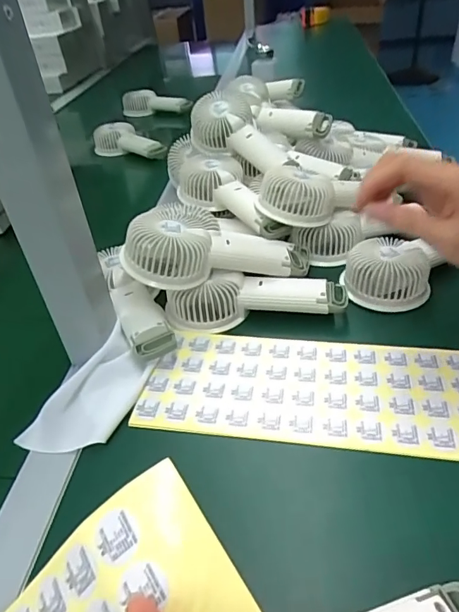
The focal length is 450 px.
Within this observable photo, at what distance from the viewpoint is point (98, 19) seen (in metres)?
1.444

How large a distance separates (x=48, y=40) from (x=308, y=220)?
106.4 cm

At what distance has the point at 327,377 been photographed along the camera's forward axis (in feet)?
1.282

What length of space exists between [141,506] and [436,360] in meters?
0.290

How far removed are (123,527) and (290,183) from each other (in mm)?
385

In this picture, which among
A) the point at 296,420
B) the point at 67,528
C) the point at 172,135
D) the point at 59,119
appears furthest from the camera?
the point at 59,119

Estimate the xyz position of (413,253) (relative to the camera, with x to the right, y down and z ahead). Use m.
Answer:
(0.185, -0.053, 0.454)

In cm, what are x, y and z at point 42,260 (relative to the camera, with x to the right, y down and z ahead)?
(-14.8, -3.6, 35.7)

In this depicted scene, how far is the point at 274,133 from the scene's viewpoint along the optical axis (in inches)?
24.42

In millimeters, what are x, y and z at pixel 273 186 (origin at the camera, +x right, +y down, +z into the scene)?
(49, -132, 501)

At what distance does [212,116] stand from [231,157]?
0.185ft

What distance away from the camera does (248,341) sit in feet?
1.417

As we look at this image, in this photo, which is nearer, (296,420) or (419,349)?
(296,420)

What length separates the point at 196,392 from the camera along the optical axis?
0.390 meters

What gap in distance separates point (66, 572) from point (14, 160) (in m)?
0.252

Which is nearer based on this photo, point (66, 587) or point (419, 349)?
point (66, 587)

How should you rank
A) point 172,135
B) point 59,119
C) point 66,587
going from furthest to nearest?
point 59,119 > point 172,135 > point 66,587

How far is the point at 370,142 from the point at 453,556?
1.882ft

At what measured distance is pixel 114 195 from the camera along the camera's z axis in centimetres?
99.9

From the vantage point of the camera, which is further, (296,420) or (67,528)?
(296,420)

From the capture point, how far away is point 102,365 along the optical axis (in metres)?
0.410

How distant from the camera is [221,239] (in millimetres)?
465

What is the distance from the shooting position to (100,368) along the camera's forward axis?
409 millimetres
